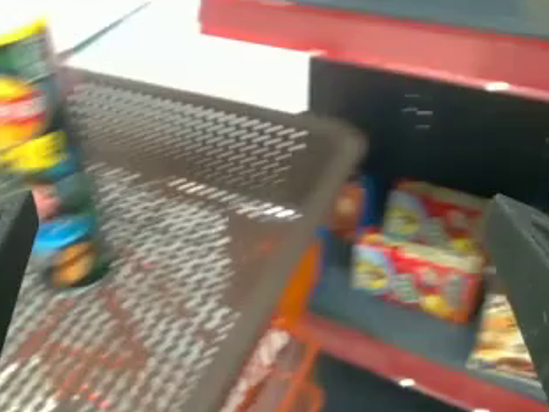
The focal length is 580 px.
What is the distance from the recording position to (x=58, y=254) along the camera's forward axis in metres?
0.421

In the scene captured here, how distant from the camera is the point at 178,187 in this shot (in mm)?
523

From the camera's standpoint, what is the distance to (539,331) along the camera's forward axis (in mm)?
112

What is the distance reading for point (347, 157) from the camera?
0.460 m

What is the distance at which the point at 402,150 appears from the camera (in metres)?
0.769

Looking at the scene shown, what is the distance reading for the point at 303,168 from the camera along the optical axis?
48.8 cm

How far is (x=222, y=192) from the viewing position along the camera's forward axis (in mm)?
518
